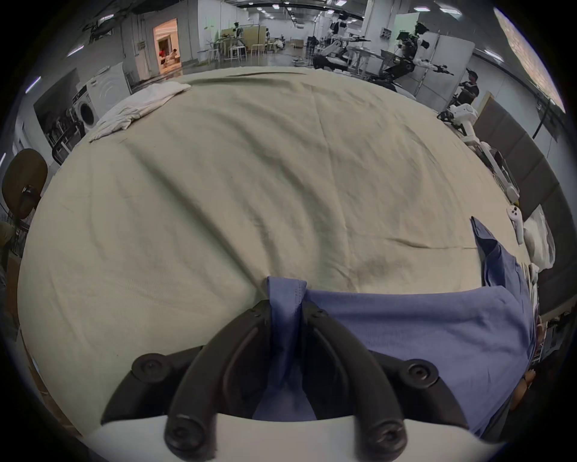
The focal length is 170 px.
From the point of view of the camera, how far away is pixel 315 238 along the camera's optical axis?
119 millimetres

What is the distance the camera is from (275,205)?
0.128m

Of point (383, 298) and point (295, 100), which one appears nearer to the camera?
point (383, 298)

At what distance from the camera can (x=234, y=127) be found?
179 mm

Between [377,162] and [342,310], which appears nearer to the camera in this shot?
[342,310]

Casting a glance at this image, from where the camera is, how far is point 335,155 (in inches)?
6.54

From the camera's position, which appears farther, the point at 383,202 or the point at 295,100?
the point at 295,100

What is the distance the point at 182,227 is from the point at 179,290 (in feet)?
0.155

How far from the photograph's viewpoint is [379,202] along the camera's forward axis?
0.465ft

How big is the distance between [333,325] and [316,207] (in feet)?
0.284

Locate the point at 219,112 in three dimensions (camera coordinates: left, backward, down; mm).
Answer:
(104, -201, -178)

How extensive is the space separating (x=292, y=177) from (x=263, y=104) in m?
0.175

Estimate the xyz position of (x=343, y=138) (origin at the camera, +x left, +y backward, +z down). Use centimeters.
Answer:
(-6.8, -18.5, -11.6)

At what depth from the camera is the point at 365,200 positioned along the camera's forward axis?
0.461ft

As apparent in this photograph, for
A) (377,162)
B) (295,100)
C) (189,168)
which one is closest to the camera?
(189,168)

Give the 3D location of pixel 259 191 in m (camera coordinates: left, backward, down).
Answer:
(0.023, -0.134, -0.033)

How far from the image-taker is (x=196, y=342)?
0.260 feet

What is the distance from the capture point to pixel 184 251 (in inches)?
4.14

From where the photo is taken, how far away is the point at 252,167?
0.146m

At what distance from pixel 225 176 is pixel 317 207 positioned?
3.31 inches

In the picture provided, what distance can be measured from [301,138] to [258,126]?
0.057 m

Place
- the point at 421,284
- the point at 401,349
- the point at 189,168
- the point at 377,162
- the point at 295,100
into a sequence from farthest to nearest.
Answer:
the point at 295,100, the point at 377,162, the point at 189,168, the point at 421,284, the point at 401,349

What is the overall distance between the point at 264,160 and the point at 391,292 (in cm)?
15.6
